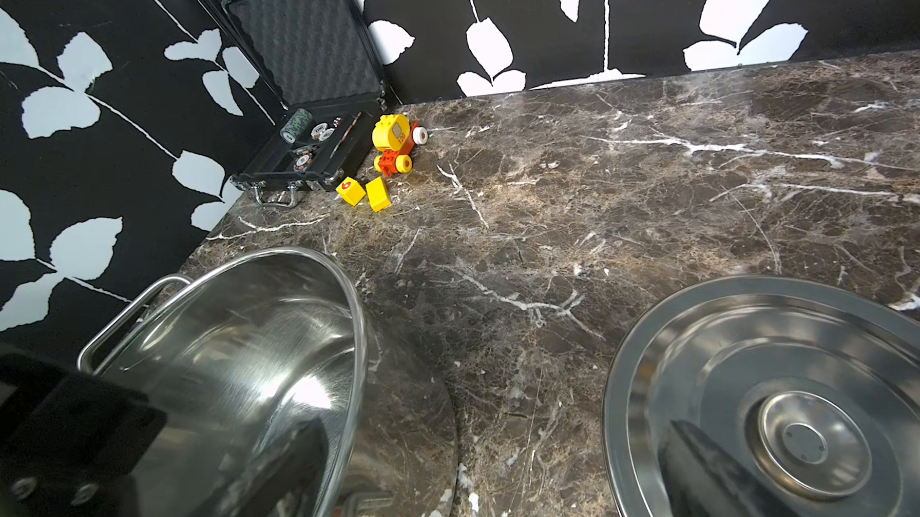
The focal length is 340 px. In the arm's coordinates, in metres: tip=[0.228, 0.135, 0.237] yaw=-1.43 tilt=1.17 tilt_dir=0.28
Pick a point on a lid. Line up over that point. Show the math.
Lid: pixel (799, 374)
Going straight down, the gripper lands at: (583, 501)
Error right in the picture: about 0.170 m
Error up in the picture: about 0.070 m
Picture right, in the arm's axes = (cos(yaw), sin(yaw)) = (cos(-1.43), sin(-1.43)) = (0.140, -0.990)
Picture up, in the arm's axes = (-sin(yaw), cos(yaw)) = (0.990, 0.140)
Move = error right * picture right + error up * picture up = 0.170 * (0.140, -0.990) + 0.070 * (0.990, 0.140) = (0.093, -0.159) m
Target = tip + move = (0.228, 0.135) + (0.093, -0.159) = (0.321, -0.024) m
Distance to move = sqrt(0.093^2 + (-0.159)^2) = 0.184 m
Lined up already (within 0.02 m)? 0.184 >= 0.02, so no
